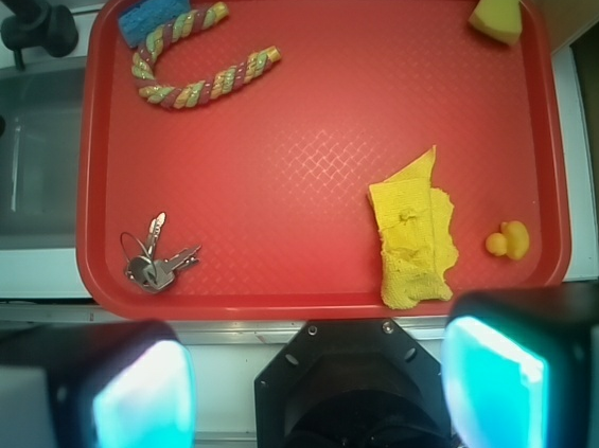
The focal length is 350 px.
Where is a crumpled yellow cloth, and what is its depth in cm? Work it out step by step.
Pixel: (415, 237)
Opposite edges: (407, 165), (423, 300)
Apparent span = √((423 − 407)² + (300 − 165)²) = 136 px
Physical span ≈ 11.1 cm
Distance from the camera = focal length × physical span / apparent span = 350 × 11.1 / 136 = 28.6 cm
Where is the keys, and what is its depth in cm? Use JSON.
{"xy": [154, 263], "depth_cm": 28.4}
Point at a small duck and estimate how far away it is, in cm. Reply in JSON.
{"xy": [509, 242], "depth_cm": 28.7}
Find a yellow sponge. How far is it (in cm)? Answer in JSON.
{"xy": [498, 2], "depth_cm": 29.2}
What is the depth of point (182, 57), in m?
0.31
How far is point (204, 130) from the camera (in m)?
0.30
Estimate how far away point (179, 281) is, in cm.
28.8
